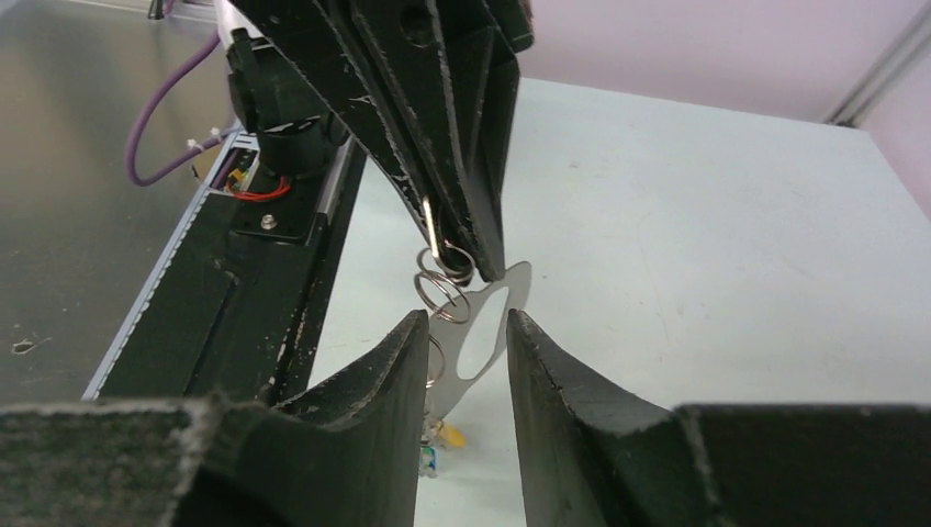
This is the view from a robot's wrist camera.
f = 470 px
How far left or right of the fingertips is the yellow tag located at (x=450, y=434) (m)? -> 0.014 to the left
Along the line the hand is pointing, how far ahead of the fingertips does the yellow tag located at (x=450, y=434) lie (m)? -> 0.047
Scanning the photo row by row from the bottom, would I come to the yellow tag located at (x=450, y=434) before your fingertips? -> yes
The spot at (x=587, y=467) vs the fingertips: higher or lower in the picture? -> lower
